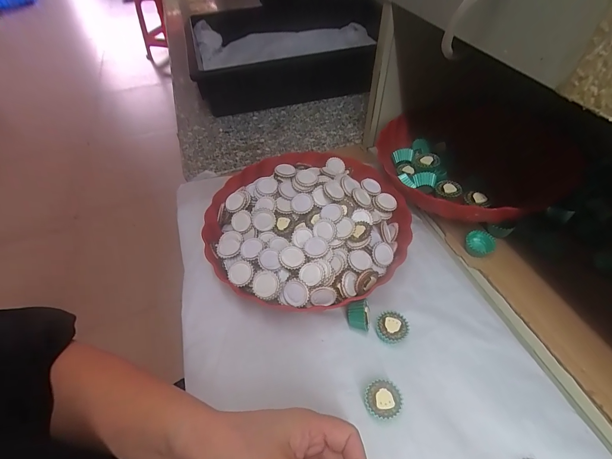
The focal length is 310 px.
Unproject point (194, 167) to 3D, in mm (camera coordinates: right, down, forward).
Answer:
(-188, -105, 527)

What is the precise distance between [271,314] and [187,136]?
408mm

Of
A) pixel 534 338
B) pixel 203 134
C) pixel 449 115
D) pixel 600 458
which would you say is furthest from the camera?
pixel 203 134

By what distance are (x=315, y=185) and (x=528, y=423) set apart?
31.1cm

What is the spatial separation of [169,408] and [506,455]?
0.277 m

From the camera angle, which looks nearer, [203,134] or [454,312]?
[454,312]

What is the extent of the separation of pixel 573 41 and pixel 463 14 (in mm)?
93

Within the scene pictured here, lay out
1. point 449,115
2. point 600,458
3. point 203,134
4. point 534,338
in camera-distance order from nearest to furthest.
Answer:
point 600,458
point 534,338
point 449,115
point 203,134

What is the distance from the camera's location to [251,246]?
35.3cm

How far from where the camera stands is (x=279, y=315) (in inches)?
13.64

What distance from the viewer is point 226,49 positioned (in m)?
0.796

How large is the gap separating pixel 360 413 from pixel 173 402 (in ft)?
0.531

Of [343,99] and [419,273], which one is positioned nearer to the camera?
[419,273]

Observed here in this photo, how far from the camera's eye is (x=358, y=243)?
35.0 cm

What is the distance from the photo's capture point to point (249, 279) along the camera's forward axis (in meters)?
0.332

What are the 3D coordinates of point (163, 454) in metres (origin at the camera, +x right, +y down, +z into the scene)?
(-0.106, 0.167, 0.232)

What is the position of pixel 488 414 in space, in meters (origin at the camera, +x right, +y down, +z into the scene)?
(0.163, 0.165, 0.278)

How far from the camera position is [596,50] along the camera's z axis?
0.198m

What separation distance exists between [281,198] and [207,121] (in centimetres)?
32.5

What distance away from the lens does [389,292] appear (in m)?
0.355

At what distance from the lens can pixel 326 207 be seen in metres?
0.373

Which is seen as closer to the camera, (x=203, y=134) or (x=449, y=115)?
(x=449, y=115)

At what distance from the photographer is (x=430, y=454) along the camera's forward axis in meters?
0.263
